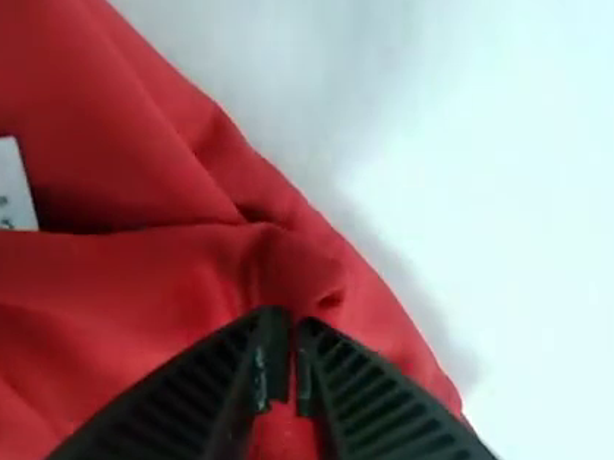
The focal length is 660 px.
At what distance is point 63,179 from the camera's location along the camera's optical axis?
5.27 inches

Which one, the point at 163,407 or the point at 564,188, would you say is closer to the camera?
the point at 163,407

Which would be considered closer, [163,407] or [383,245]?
[163,407]

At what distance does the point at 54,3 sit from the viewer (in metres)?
0.123

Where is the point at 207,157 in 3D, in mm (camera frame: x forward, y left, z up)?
(140, 21, 15)

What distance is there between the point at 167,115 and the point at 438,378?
0.288 ft

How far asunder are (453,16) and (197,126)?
0.187ft

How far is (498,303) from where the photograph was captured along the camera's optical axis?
6.17 inches

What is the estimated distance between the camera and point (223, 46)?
0.442ft

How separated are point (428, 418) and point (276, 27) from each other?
81 mm

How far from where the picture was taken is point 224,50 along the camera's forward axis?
13.5cm

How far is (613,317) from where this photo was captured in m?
0.158

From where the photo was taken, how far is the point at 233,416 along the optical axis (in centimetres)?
10.4

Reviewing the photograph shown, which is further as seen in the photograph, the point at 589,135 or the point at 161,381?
the point at 589,135

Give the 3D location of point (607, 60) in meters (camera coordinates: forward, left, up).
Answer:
(0.137, -0.062, 0.035)

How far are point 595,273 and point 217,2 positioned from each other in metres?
0.104

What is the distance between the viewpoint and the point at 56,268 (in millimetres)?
132
